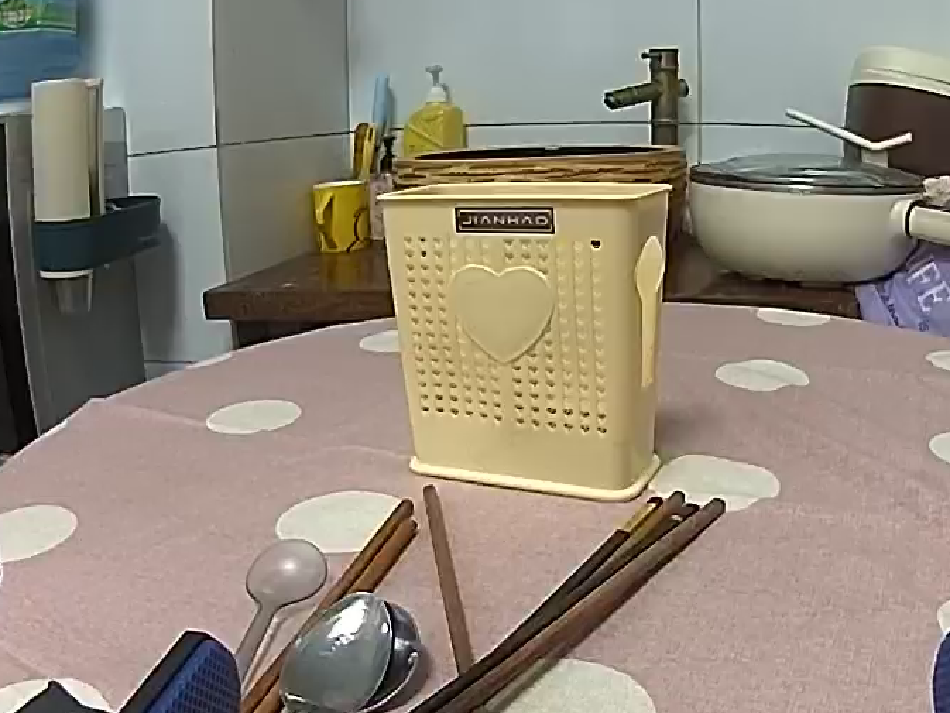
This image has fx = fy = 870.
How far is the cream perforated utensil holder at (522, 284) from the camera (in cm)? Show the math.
Physical span ~ 15.9 cm
Opposite edges: (518, 485), (525, 182)
Apparent span = sqrt((525 - 518)**2 + (485 - 182)**2) = 303 px
Depth = focal length * physical span / apparent span = 870 * 15.9 / 303 = 45.7 cm
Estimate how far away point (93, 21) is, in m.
1.00
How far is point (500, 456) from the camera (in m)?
0.46
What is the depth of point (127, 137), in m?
1.05
